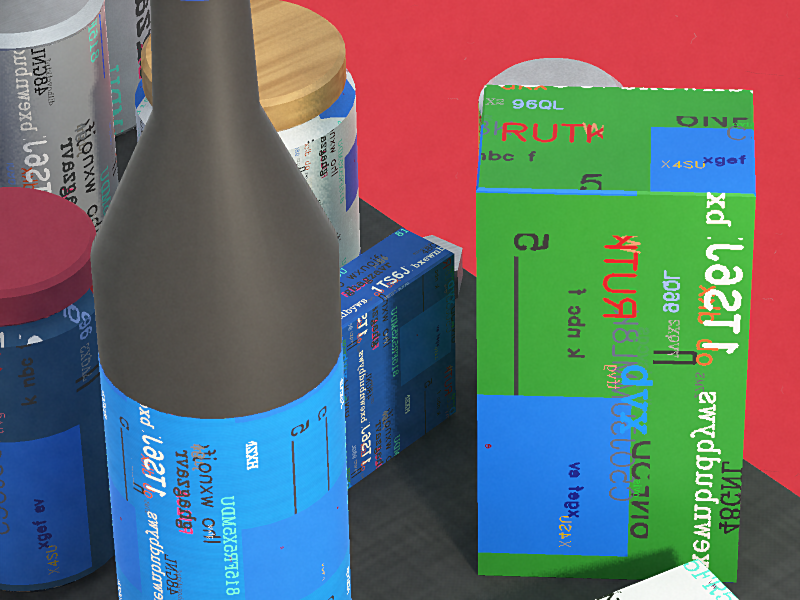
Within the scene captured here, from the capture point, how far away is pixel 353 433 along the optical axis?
1.28 m

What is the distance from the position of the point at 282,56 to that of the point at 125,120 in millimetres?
186

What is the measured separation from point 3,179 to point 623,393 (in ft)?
0.92

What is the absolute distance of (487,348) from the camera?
1197 millimetres

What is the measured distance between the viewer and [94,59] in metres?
1.34

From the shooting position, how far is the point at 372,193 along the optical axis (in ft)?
9.83

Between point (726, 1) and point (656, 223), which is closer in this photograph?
point (656, 223)

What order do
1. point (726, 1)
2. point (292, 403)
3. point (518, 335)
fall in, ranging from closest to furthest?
point (292, 403) < point (518, 335) < point (726, 1)

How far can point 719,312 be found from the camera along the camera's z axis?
118.2 cm

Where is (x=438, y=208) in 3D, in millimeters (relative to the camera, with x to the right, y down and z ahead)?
(32, -76, 2976)

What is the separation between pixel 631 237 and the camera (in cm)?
116.6

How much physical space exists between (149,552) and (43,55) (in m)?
0.26

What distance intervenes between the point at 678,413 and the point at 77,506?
0.21 meters

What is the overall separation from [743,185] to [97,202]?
12.42 inches

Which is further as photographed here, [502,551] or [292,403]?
[502,551]

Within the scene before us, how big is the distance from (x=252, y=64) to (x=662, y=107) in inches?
7.62

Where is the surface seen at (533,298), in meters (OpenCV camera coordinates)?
(0.044, 0.000, 1.183)

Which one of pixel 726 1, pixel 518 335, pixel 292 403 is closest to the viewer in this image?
pixel 292 403

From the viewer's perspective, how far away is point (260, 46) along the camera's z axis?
1310 mm

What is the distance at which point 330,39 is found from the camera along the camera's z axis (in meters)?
1.31

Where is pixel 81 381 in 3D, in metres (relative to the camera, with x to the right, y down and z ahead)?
(-0.107, 0.027, 1.206)

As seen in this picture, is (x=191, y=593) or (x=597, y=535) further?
(x=597, y=535)

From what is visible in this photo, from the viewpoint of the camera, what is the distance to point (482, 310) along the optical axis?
118.8cm
